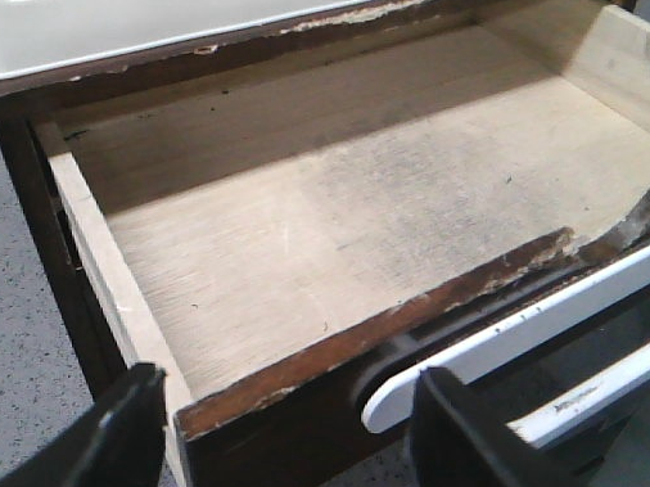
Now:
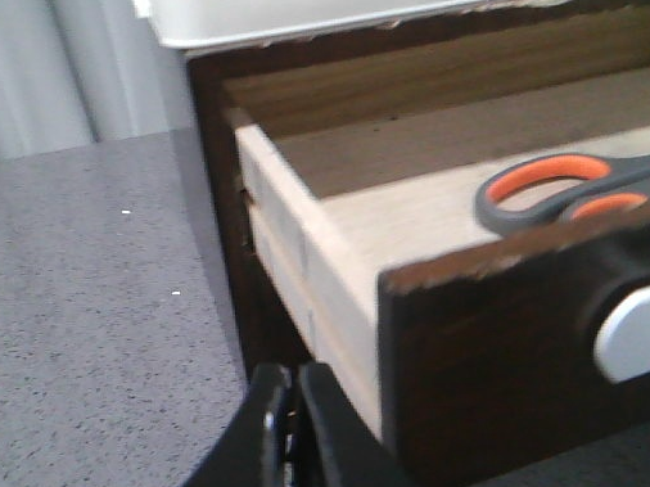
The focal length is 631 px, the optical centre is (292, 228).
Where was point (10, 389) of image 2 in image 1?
out of view
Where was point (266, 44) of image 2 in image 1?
[76, 77]
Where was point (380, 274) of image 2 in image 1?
[176, 415]
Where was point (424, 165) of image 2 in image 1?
[251, 156]
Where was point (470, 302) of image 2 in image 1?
[257, 423]
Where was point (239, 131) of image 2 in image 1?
[54, 161]
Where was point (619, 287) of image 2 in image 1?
[385, 374]
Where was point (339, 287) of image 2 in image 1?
hidden
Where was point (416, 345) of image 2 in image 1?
[212, 461]
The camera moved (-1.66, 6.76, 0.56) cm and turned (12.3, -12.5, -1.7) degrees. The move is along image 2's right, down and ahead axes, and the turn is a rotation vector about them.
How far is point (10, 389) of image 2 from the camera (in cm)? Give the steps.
Same point in image 1: out of view, so can't triangulate
Depth by eye ≈ 39.8 cm
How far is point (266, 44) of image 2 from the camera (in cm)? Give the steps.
Same point in image 1: (76, 77)
Lens distortion: small
Corrected for the turn = (76, 77) rotated by (-12.3, 12.5, 1.7) degrees = (228, 216)
Disparity in y = 216 − 44 = 172 px
Pixels from centre = 216 − 228 = -12 px
Depth = (focal length × move down − pixels from centre × move ahead) ÷ disparity = (631 × 6.76 − (-12) × 0.56) ÷ 172 = (4265.56 − (-6.72)) ÷ 172 = 4272.28 ÷ 172 = 24.8 cm
